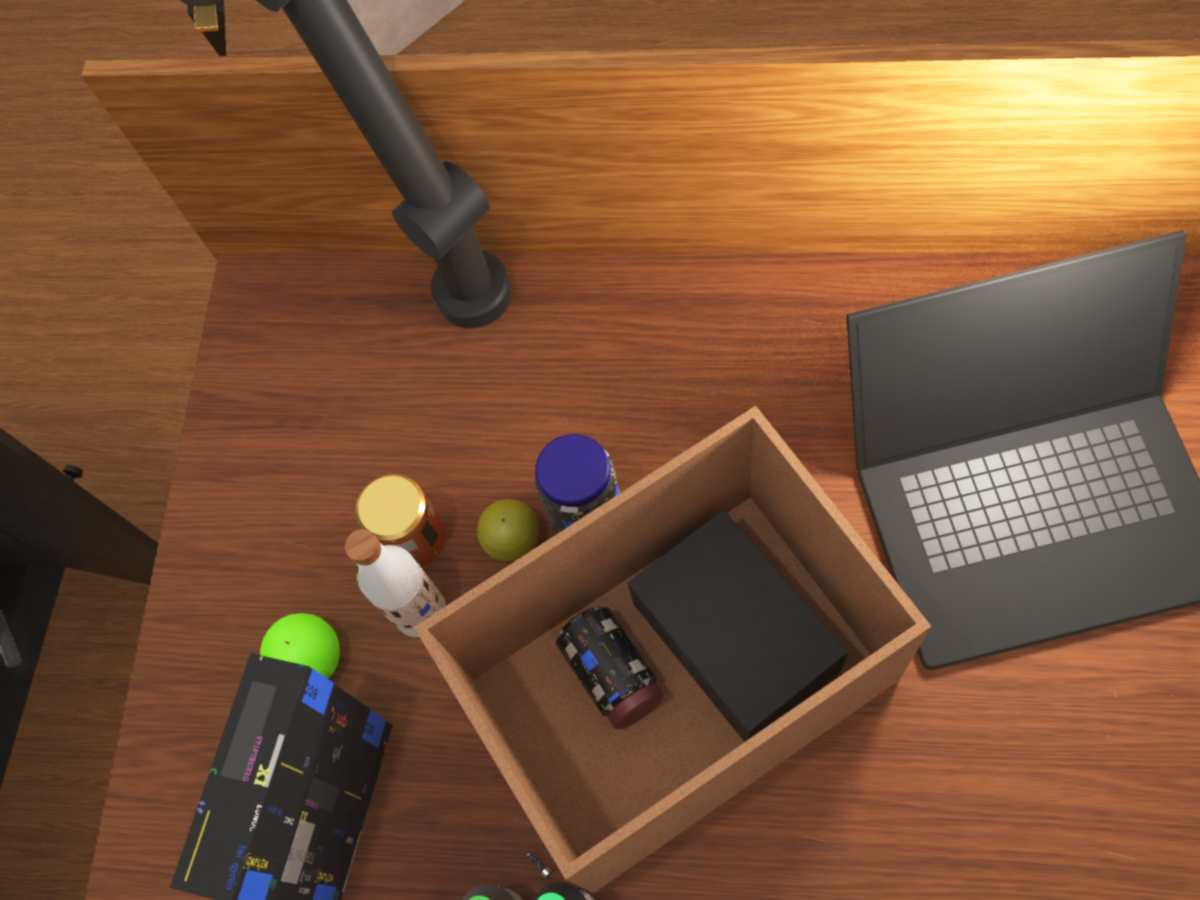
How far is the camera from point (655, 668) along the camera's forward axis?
129.7cm

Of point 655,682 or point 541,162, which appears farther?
point 541,162

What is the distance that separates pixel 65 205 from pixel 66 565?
2.677 feet

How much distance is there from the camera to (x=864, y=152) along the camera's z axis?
1289 millimetres

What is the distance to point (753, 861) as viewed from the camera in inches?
47.87

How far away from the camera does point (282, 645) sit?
1.27 m

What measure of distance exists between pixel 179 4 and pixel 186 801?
2.08 metres

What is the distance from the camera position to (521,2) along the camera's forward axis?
104.94 inches

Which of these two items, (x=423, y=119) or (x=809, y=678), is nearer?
(x=809, y=678)

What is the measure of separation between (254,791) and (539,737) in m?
0.35

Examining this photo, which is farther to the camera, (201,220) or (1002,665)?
(201,220)

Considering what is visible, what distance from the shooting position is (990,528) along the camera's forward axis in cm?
131.0

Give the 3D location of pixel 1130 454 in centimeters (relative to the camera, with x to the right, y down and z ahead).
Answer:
(57.4, 0.5, 132.6)

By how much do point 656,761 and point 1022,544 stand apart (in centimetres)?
44.9

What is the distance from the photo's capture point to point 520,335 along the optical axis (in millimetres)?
1471

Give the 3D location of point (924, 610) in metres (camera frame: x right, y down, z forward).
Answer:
(0.340, 0.168, 1.283)

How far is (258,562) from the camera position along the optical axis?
1.39 metres
